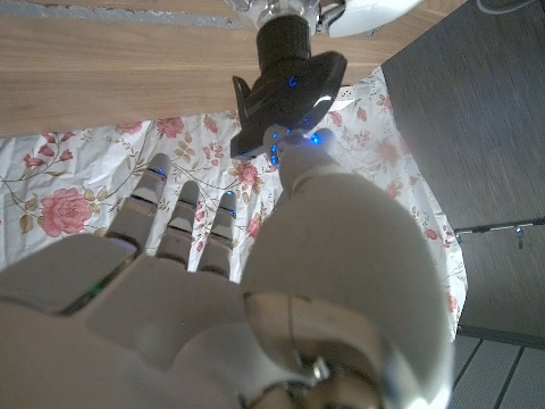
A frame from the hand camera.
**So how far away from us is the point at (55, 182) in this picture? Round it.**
From where the picture was taken, the point at (55, 182) is about 42 cm away.

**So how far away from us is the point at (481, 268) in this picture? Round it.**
From where the picture was taken, the point at (481, 268) is about 178 cm away.

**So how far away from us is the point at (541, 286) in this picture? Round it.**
From where the picture was taken, the point at (541, 286) is about 161 cm away.

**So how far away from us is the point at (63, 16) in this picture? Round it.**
From where the picture was taken, the point at (63, 16) is about 26 cm away.

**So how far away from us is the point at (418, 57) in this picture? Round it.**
From where the picture was taken, the point at (418, 57) is about 174 cm away.

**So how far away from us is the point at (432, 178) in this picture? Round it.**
From where the picture was taken, the point at (432, 178) is about 185 cm away.

